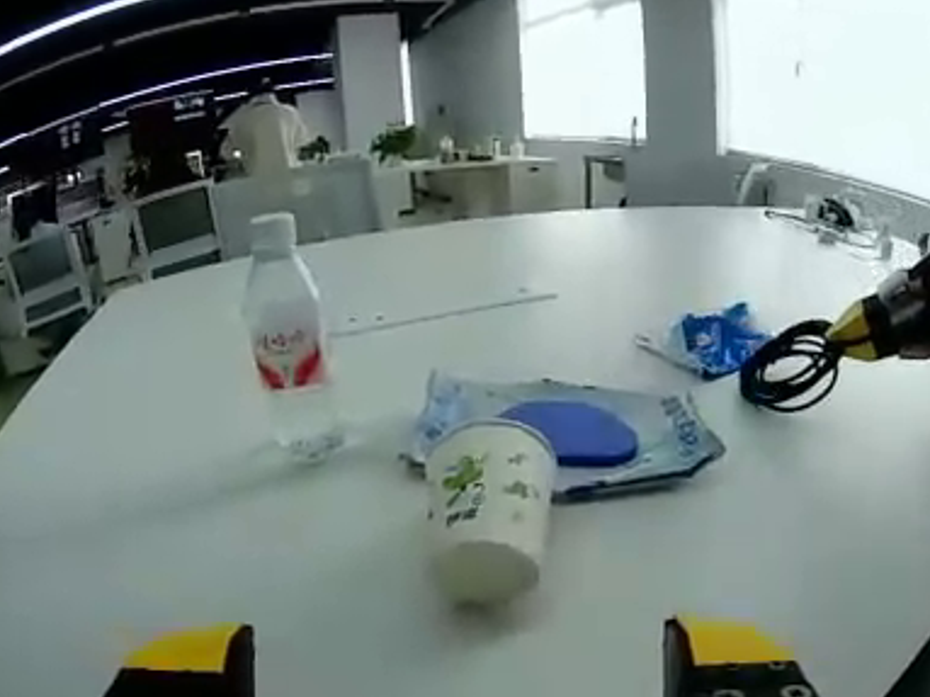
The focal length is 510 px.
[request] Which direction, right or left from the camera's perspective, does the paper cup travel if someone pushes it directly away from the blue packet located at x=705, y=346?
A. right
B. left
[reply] B.
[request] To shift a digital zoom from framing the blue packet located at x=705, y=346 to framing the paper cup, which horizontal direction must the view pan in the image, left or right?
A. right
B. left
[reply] B.
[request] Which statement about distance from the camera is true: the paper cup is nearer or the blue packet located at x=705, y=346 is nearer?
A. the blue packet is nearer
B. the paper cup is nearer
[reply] B.
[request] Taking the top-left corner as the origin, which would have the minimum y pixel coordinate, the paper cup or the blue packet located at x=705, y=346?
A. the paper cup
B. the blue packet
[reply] B.
